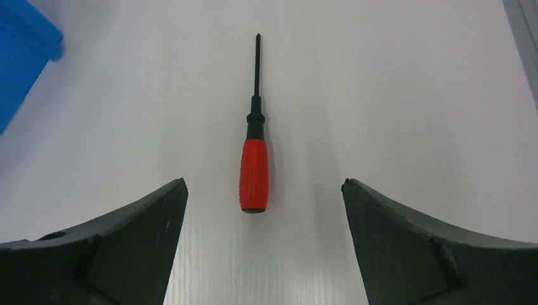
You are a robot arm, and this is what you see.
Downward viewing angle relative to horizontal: 75 deg
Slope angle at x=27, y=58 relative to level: 85 deg
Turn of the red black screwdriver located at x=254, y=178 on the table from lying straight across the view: 90 deg
